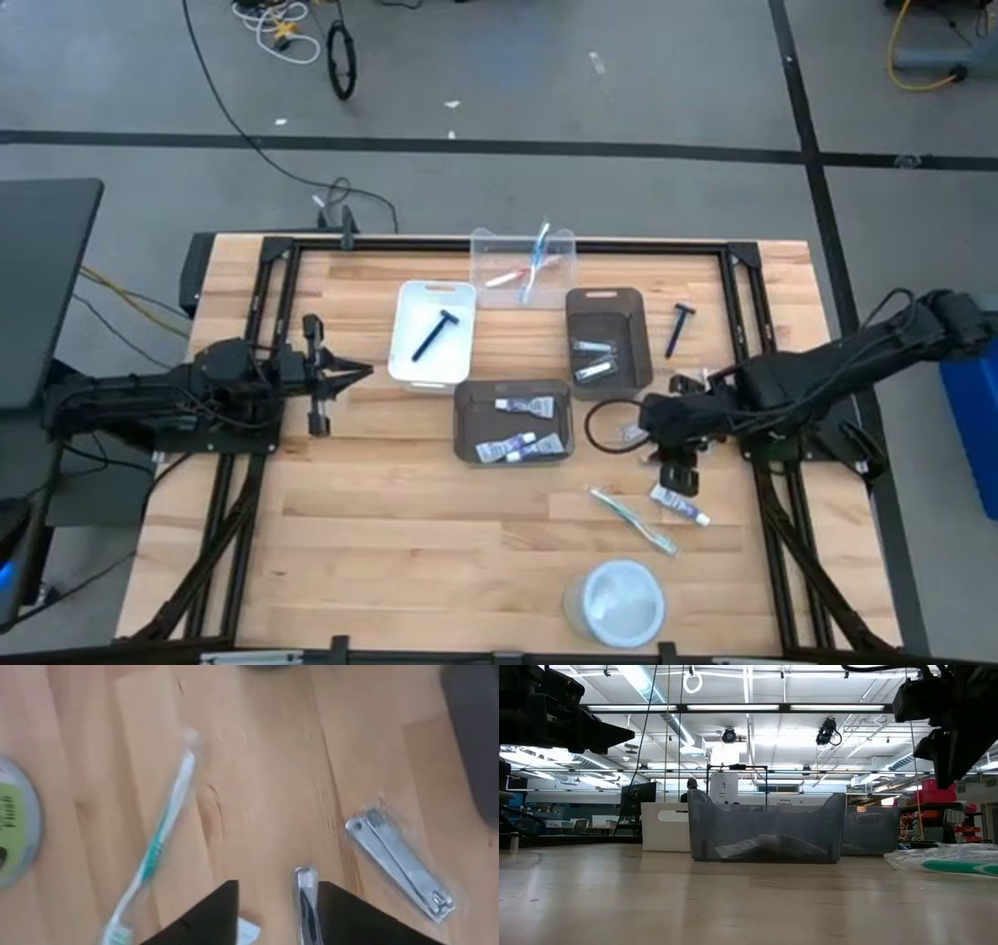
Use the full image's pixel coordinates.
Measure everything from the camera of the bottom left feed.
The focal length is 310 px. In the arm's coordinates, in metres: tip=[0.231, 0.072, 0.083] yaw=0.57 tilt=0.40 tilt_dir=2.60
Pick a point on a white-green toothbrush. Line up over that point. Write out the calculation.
White-green toothbrush: pixel (155, 851)
Spot straight below the gripper: (297, 864)
Error right in the image ≈ -0.099 m
Error up in the image ≈ 0.009 m
Image right, in the arm's axes = (cos(yaw), sin(yaw)) = (cos(0.57), sin(0.57)) = (0.842, 0.540)
Image up, in the arm's axes = (-sin(yaw), cos(yaw)) = (-0.540, 0.842)
Move = error right × image right + error up × image up = -0.099 × (0.842, 0.540) + 0.009 × (-0.540, 0.842) = (-0.088, -0.046) m
New position = tip + move = (0.231, 0.072) + (-0.088, -0.046) = (0.143, 0.026) m
Length of the move = √((-0.088)² + (-0.046)²) = 0.099 m
Lined up before the move (within 0.02 m)? 0.099 ≥ 0.02, so no
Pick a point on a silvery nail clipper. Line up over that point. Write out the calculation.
Silvery nail clipper: pixel (307, 932)
Spot straight below the gripper: (297, 864)
Error right in the image ≈ 0.006 m
Error up in the image ≈ -0.044 m
Image right, in the arm's axes = (cos(yaw), sin(yaw)) = (cos(0.57), sin(0.57)) = (0.842, 0.540)
Image up, in the arm's axes = (-sin(yaw), cos(yaw)) = (-0.540, 0.842)
Move = error right × image right + error up × image up = 0.006 × (0.842, 0.540) + (-0.044) × (-0.540, 0.842) = (0.029, -0.034) m
New position = tip + move = (0.231, 0.072) + (0.029, -0.034) = (0.260, 0.038) m
Length of the move = √(0.029² + (-0.034)²) = 0.045 m
Lined up before the move (within 0.02 m)? 0.045 ≥ 0.02, so no
